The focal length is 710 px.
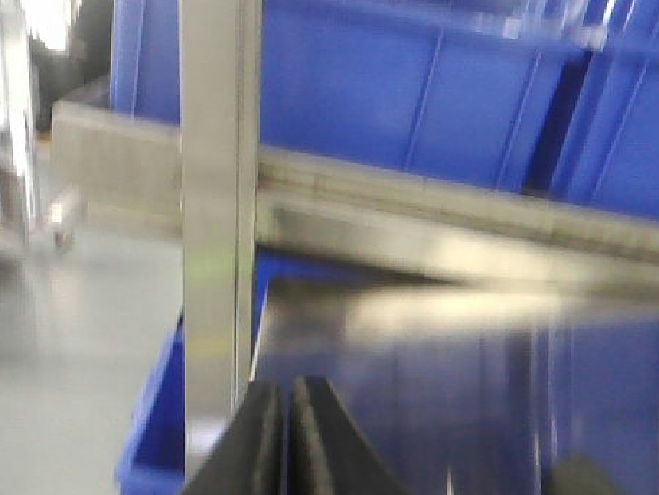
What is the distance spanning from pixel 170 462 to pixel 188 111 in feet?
1.873

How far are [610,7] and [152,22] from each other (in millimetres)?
438

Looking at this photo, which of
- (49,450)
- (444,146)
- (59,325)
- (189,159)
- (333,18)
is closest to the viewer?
(189,159)

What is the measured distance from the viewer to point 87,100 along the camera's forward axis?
2.365ft

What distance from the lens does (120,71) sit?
0.704 m

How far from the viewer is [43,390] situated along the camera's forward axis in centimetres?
186.4

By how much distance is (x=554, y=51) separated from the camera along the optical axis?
705 millimetres

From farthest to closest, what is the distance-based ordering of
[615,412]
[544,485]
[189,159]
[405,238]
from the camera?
[405,238]
[189,159]
[615,412]
[544,485]

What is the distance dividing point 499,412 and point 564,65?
0.417 m

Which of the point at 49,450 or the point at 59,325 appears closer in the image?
the point at 49,450

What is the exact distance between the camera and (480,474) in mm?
392

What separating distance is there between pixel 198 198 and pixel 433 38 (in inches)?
11.22

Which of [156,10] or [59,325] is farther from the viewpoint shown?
[59,325]

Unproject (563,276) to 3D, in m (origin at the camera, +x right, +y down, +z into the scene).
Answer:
(0.210, 0.026, 0.661)

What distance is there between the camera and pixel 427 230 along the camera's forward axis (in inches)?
25.31

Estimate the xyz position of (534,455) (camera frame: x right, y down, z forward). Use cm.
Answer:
(11.5, 11.7, 41.0)

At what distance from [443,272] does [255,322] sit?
17.9cm

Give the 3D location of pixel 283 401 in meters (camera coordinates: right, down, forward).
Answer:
(-0.007, 0.024, 0.110)

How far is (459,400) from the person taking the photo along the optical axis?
461 mm

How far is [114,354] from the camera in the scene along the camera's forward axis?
2065 mm

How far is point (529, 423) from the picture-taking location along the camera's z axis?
0.442m

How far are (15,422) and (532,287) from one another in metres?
1.493

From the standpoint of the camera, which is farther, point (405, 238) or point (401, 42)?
point (401, 42)
